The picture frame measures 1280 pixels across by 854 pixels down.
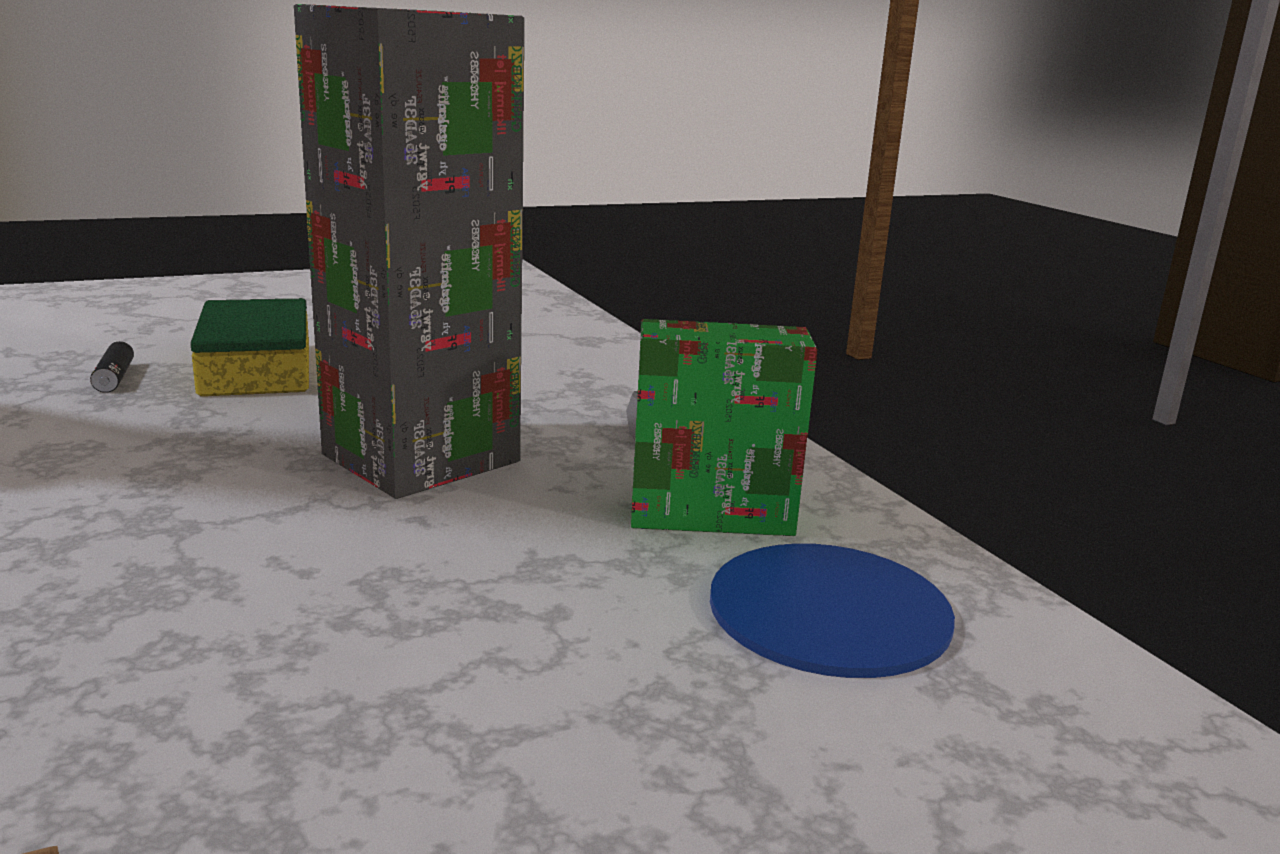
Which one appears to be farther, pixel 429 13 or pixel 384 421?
pixel 384 421

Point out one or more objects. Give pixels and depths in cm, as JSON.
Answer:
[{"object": "battery", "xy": [112, 367], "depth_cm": 57.5}, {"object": "sponge", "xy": [251, 347], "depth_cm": 57.4}]

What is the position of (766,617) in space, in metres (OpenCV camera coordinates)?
(0.046, 0.069, 0.384)

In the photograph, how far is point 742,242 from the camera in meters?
4.43

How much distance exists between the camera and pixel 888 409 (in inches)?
101.16

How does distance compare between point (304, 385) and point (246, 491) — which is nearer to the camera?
point (246, 491)

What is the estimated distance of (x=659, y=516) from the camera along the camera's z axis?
452mm

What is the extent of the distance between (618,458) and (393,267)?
0.15m

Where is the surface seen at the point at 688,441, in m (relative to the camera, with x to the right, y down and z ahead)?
(0.020, 0.006, 0.439)

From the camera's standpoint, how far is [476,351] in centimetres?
47.6

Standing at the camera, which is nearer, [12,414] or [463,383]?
[463,383]

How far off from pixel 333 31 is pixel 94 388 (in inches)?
10.52

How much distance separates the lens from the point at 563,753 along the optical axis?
1.031 feet

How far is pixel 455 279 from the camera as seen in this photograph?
1.499ft

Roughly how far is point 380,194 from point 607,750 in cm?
23.6

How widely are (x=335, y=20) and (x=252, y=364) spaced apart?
8.73 inches

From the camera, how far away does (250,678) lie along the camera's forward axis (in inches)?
13.43

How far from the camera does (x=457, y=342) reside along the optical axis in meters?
0.47
